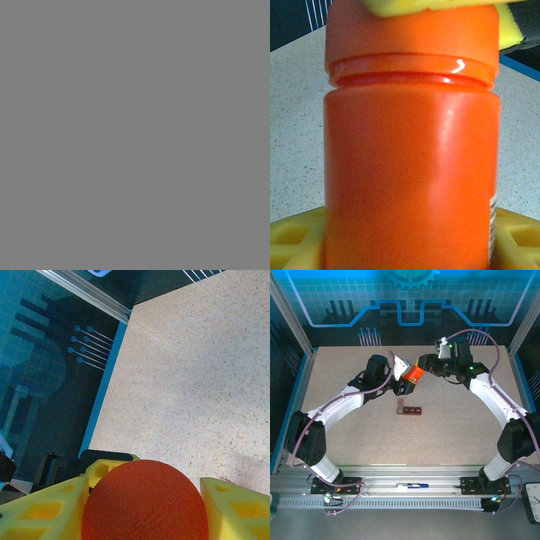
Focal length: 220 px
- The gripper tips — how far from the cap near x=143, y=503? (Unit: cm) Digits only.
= 1.1
